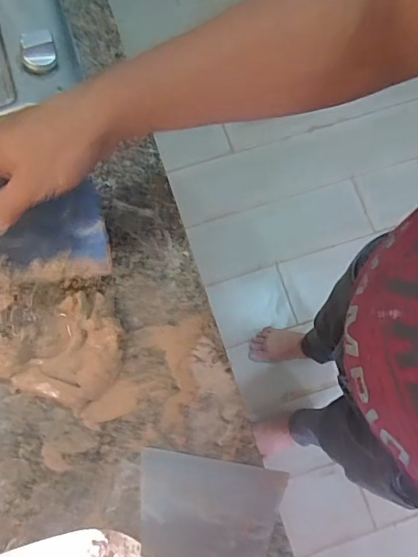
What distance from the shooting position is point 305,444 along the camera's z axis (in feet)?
4.033

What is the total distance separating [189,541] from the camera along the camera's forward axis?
1.396 feet

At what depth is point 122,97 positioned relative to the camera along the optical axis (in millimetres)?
343

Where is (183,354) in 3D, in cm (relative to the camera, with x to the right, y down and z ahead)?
(-2.7, 8.0, 47.4)

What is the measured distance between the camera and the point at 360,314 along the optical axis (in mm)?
401

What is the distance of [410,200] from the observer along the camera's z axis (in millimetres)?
1662

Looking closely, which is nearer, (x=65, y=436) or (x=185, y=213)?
(x=65, y=436)

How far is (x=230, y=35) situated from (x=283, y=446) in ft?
3.764

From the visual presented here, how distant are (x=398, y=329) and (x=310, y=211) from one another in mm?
1310

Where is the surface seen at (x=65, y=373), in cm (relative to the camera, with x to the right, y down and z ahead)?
(-14.3, 9.5, 44.8)

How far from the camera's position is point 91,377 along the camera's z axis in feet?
1.481

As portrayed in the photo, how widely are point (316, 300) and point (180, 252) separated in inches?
40.15

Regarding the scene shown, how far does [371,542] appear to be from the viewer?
49.51 inches

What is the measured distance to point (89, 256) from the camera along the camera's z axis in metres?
0.437

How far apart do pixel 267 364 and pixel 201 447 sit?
3.092 ft

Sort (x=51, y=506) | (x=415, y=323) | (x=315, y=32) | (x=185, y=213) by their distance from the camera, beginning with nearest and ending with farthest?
(x=415, y=323), (x=315, y=32), (x=51, y=506), (x=185, y=213)

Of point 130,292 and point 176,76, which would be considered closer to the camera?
point 176,76

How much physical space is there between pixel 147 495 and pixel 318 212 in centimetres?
131.3

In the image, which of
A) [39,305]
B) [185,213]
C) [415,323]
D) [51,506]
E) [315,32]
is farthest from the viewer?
[185,213]

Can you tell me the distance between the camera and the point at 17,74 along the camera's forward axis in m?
0.519

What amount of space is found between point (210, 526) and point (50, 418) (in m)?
0.190

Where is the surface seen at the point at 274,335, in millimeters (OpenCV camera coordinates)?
(201, 176, 1404)

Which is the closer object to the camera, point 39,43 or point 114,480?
point 114,480
